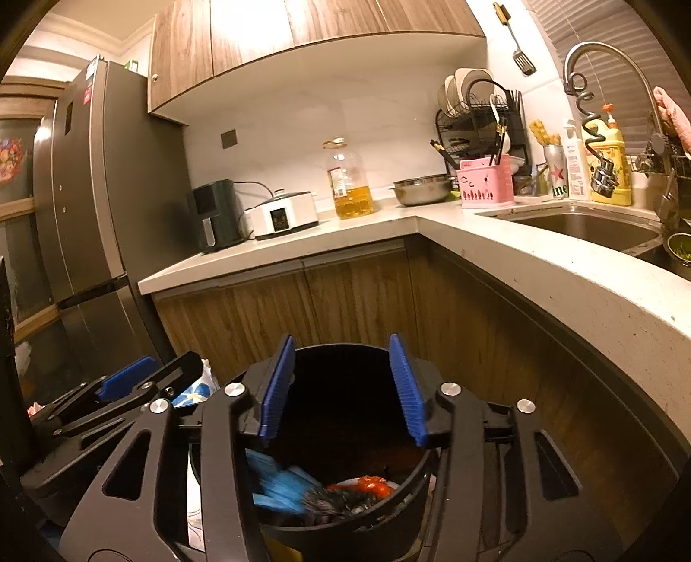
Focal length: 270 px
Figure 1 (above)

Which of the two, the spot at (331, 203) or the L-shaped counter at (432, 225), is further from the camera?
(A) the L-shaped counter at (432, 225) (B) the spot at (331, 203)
B
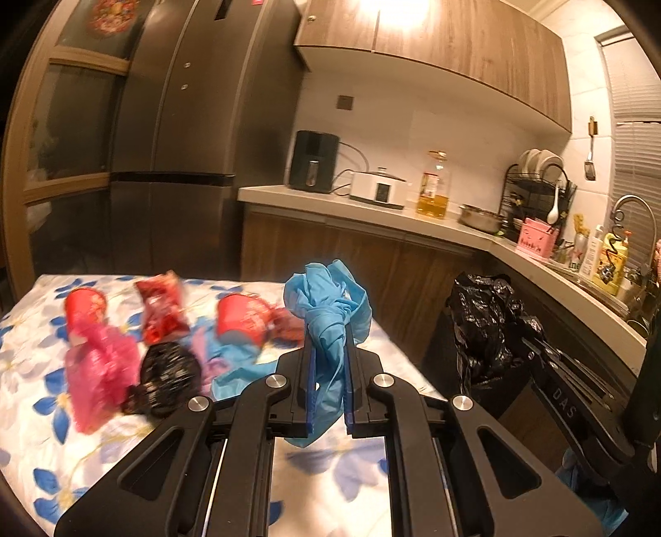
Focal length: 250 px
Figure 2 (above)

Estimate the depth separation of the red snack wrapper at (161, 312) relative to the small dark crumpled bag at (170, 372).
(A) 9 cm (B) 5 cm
A
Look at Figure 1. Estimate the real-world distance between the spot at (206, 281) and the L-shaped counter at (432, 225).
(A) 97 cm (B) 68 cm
B
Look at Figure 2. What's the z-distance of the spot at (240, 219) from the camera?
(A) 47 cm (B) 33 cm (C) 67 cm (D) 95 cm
D
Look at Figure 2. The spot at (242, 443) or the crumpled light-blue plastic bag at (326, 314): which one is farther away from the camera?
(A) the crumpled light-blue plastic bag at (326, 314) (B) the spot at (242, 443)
A
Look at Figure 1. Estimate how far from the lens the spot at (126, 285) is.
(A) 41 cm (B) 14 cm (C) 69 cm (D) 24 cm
C
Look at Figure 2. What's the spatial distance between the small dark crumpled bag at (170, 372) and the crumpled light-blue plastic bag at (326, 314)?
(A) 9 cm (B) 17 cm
B
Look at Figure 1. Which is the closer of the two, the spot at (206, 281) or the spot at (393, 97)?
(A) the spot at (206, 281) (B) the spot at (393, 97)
A
